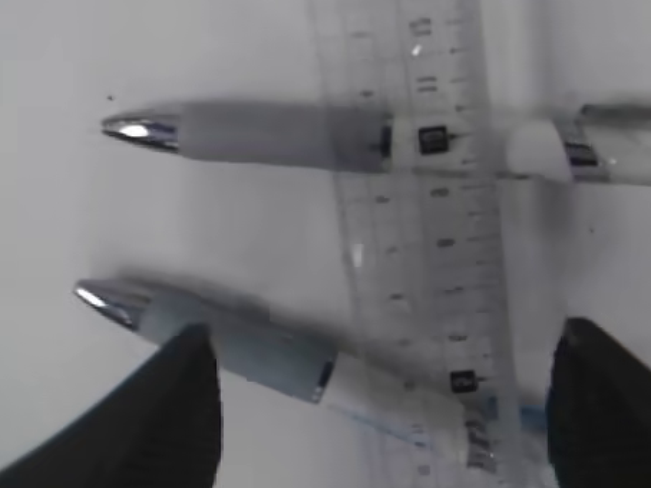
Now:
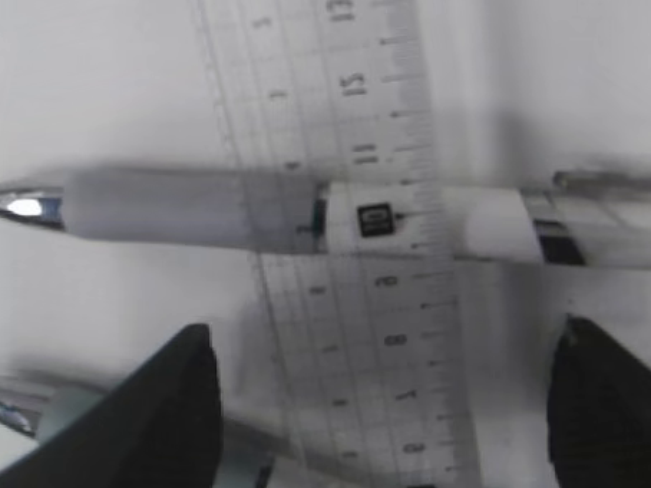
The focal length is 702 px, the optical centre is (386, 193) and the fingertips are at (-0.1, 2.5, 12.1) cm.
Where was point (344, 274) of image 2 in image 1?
[405, 186]
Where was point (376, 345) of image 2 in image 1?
[429, 247]
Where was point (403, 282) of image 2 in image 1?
[454, 192]
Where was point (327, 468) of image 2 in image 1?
[383, 360]
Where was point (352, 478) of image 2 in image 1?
[404, 366]
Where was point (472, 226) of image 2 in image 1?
[513, 147]
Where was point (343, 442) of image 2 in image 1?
[398, 331]
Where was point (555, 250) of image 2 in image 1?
[582, 169]
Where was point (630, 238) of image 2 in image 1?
[645, 160]
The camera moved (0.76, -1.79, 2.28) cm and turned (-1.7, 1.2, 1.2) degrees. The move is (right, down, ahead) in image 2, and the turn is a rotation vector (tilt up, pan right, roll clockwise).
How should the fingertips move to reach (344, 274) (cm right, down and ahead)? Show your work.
Same point in image 1: (405, 186)
Lens distortion: small
Without the rotation = (405, 186) rotated by (1.7, -1.2, -1.2) degrees = (390, 165)
Parallax in y = 165 - 274 = -109 px
Pixels from centre = 165 - 193 = -28 px
Depth = (focal length * move down - pixels from centre * move ahead) / parallax = (702 * (-1.79) - (-28) * 2.28) / (-109) = (-1256.58 - (-63.84)) / (-109) = -1192.74 / (-109) = 10.9 cm
Right of the camera = (x - centre x) * depth / focal length = (344 - 386) * 10.9 / 702 = -0.7 cm
Down from the camera = (y - centre y) * depth / focal length = (274 - 193) * 10.9 / 702 = 1.3 cm
Offset = (right, down, depth) - fingertips = (-0.7, 1.3, 10.9) - (-0.1, 2.5, 12.1) = (-0.6, -1.2, -1.2) cm
If I closed now, would that point be between the fingertips? maybe
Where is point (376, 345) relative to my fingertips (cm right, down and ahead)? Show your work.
Same point in image 1: (429, 247)
Lens distortion: small
Without the rotation = (429, 247) rotated by (1.7, -1.2, -1.2) degrees = (415, 225)
Parallax in y = 225 - 345 = -120 px
Pixels from centre = 225 - 193 = 32 px
Depth = (focal length * move down - pixels from centre * move ahead) / parallax = (702 * (-1.79) - 32 * 2.28) / (-120) = (-1256.58 - 72.96) / (-120) = -1329.54 / (-120) = 11.1 cm
Right of the camera = (x - centre x) * depth / focal length = (376 - 386) * 11.1 / 702 = -0.2 cm
Down from the camera = (y - centre y) * depth / focal length = (345 - 193) * 11.1 / 702 = 2.4 cm
Offset = (right, down, depth) - fingertips = (-0.2, 2.4, 11.1) - (-0.1, 2.5, 12.1) = (-0.1, -0.1, -1.0) cm
If I closed now, would that point be between the fingertips? yes
